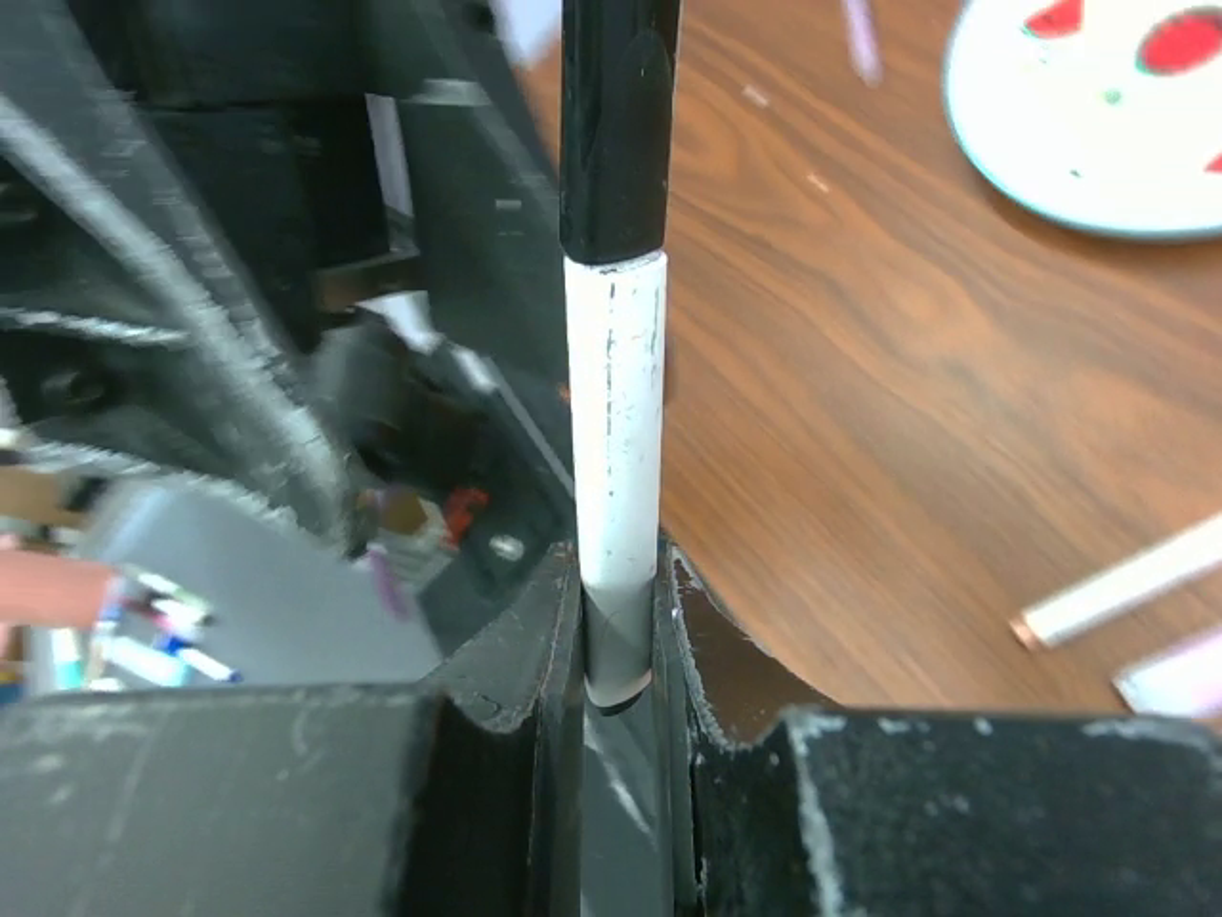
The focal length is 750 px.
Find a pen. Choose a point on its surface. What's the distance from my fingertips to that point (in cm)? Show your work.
Where the fingertips would meet: at (619, 561), depth ≈ 14.9 cm
Pen: at (617, 81), depth ≈ 7.4 cm
Ahead = object depth − fingertip depth = 7.4 − 14.9 = -7.5 cm
Right of the fingertips ≈ 0.1 cm
Down from the fingertips ≈ -5.6 cm
Straight-line distance = √(ahead² + right² + down²) = √((-7.5)² + 0.1² + (-5.6)²) = 9.4 cm
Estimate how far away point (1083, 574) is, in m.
0.302
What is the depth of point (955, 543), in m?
0.332
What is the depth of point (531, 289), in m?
0.141
